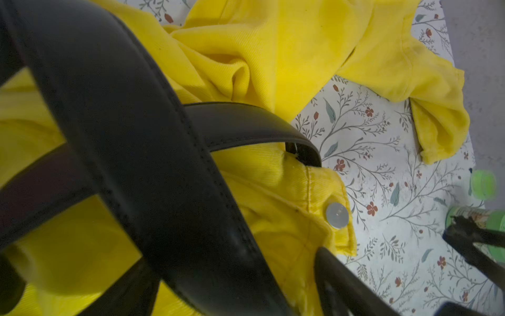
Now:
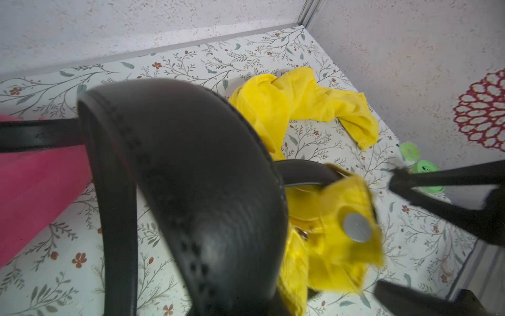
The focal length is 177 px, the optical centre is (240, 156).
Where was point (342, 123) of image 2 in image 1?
[413, 110]
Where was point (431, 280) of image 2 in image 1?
out of view
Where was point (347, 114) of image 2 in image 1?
[432, 99]
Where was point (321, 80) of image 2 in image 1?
[413, 24]
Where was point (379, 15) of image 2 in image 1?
out of view
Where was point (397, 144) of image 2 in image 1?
[471, 168]
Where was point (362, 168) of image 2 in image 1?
[411, 189]
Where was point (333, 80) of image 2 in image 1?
[428, 32]
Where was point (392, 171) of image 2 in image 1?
[450, 210]
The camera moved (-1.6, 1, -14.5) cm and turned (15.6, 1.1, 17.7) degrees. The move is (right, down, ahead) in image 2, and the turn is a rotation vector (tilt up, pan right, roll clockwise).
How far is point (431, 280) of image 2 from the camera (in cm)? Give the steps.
In image 1: out of view, so can't triangulate
Estimated depth ~ 33.4 cm
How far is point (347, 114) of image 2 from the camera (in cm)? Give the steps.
In image 1: (432, 99)
Lens distortion: small
With the camera's turn undone = (432, 99) rotated by (-15.6, -1.1, -17.7) degrees = (393, 100)
Parallax in x = 393 - 347 = 46 px
Pixels from centre = 393 - 240 = 153 px
Depth = (focal length * move right - pixels from centre * move ahead) / parallax = (177 * (-1.6) - 153 * (-14.5)) / 46 = (-283.2 - (-2218.5)) / 46 = 1935.3 / 46 = 42.1 cm
